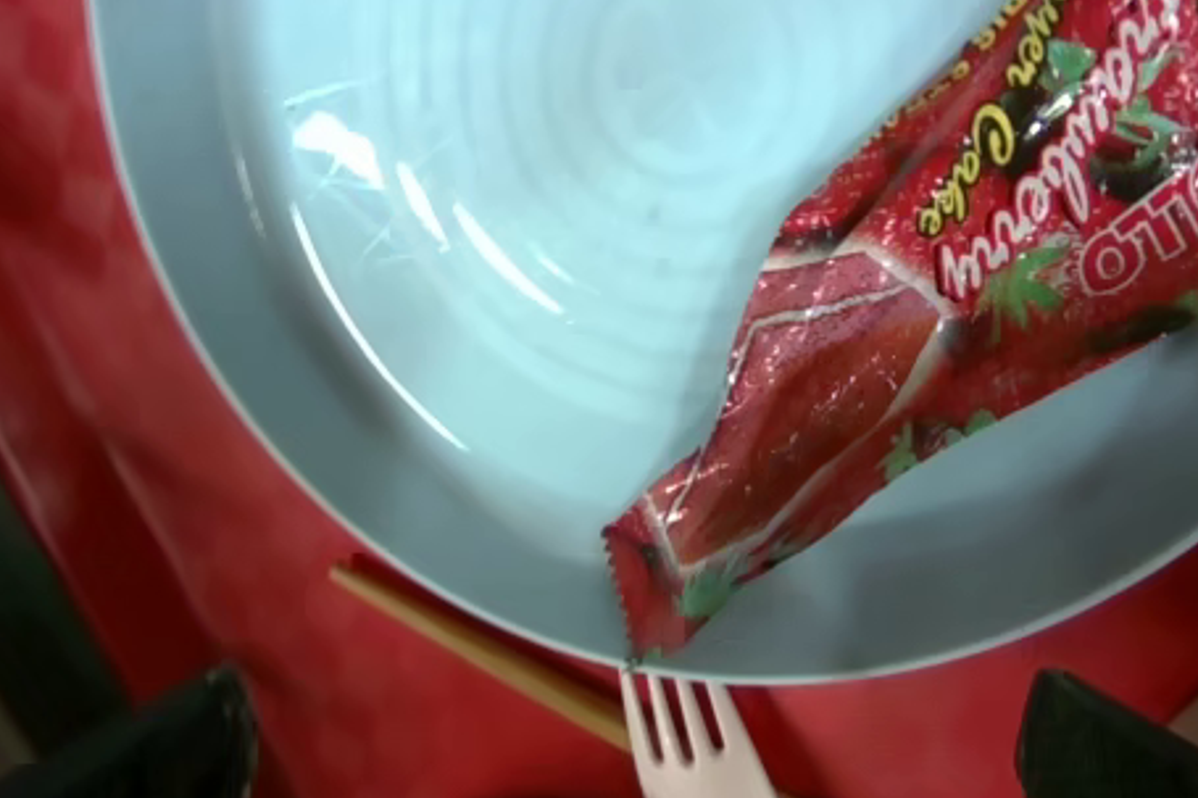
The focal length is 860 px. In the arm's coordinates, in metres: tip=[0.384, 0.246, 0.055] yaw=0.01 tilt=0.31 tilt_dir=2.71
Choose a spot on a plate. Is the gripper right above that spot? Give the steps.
Plate: pixel (475, 127)
Going straight down, the gripper lands at: (713, 534)
Gap right in the image ~ -0.044 m
Gap up in the image ~ 0.061 m
Image right, in the arm's axes = (cos(yaw), sin(yaw)) = (cos(0.01), sin(0.01)) = (1.000, 0.010)
Image up, in the arm's axes = (-sin(yaw), cos(yaw)) = (-0.010, 1.000)
Move = gap right * image right + gap up * image up = -0.044 * (1.000, 0.010) + 0.061 * (-0.010, 1.000) = (-0.045, 0.061) m
New position = tip + move = (0.384, 0.246) + (-0.045, 0.061) = (0.339, 0.307) m
Length of the move = sqrt((-0.045)**2 + 0.061**2) = 0.076 m
Lined up (within 0.02 m)? 0.076 >= 0.02, so no
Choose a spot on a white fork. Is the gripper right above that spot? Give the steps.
White fork: pixel (709, 794)
Going straight down, the gripper lands at: (713, 534)
Gap right in the image ~ -0.001 m
Gap up in the image ~ -0.057 m
Image right, in the arm's axes = (cos(yaw), sin(yaw)) = (cos(0.01), sin(0.01)) = (1.000, 0.010)
Image up, in the arm's axes = (-sin(yaw), cos(yaw)) = (-0.010, 1.000)
Move = gap right * image right + gap up * image up = -0.001 * (1.000, 0.010) + (-0.057) * (-0.010, 1.000) = (0.000, -0.057) m
New position = tip + move = (0.384, 0.246) + (0.000, -0.057) = (0.384, 0.189) m
Length of the move = sqrt(0.000**2 + (-0.057)**2) = 0.057 m
Lined up (within 0.02 m)? 0.057 >= 0.02, so no
